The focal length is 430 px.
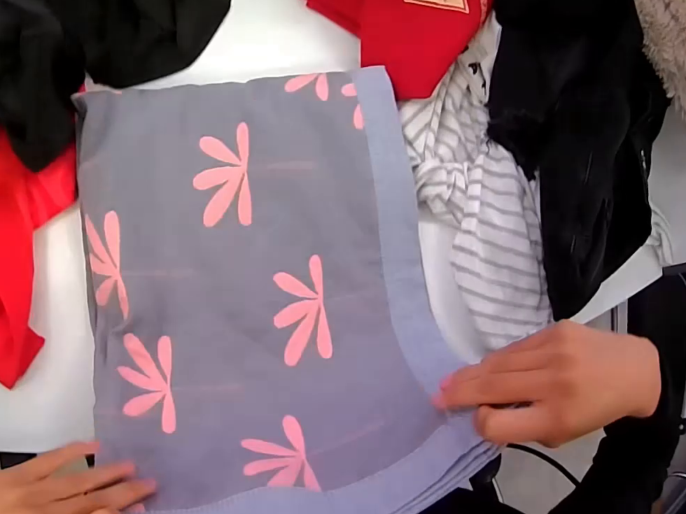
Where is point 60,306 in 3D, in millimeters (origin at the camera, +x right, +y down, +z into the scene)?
(-218, 47, 288)

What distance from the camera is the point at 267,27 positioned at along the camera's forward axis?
14.51 inches

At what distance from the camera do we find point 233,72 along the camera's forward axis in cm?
34.5

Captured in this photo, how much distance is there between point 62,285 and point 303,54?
0.972 ft

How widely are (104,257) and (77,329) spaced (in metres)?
0.071

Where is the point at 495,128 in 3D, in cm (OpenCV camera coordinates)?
(15.3, -11.4, 38.5)

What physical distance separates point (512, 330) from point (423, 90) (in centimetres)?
23.8

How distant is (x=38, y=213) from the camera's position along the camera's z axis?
0.915ft

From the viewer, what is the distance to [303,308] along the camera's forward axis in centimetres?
34.1

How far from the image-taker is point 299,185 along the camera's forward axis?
13.26 inches

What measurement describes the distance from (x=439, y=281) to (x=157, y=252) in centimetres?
24.2

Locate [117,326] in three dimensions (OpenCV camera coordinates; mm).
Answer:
(-158, 55, 278)

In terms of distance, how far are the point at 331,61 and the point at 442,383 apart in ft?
0.946

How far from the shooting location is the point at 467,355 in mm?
391

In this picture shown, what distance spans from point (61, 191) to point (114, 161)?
0.055 meters

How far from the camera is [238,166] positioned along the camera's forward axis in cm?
32.8

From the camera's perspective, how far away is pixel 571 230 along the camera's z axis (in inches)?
13.46

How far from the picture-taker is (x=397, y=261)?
36.7cm
